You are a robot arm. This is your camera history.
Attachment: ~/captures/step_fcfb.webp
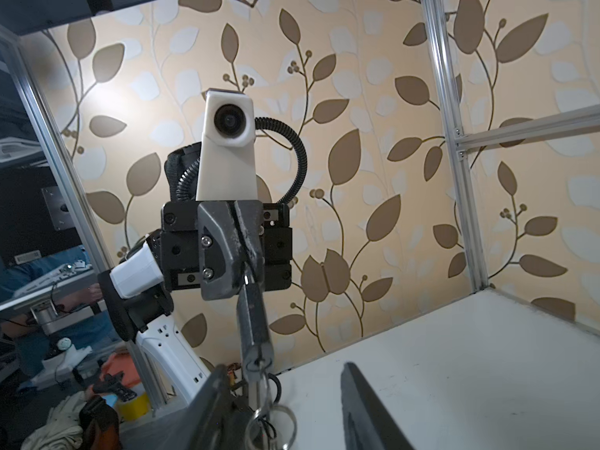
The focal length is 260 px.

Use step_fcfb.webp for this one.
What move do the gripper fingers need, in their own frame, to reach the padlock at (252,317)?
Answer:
0.013 metres to the left, 0.010 metres up and 0.018 metres forward to get there.
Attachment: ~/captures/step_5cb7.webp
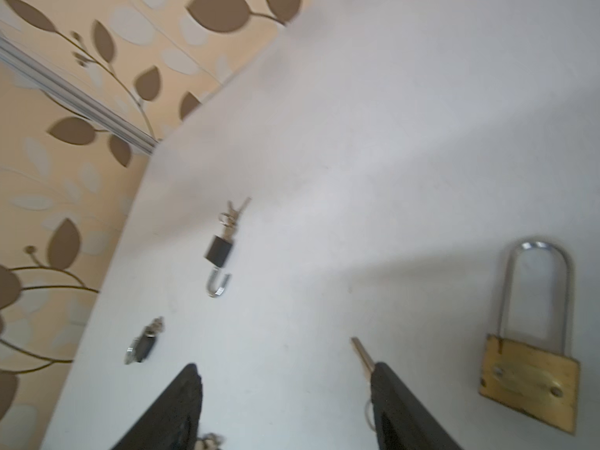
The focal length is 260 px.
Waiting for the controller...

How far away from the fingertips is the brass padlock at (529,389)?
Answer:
I estimate 0.102 metres.
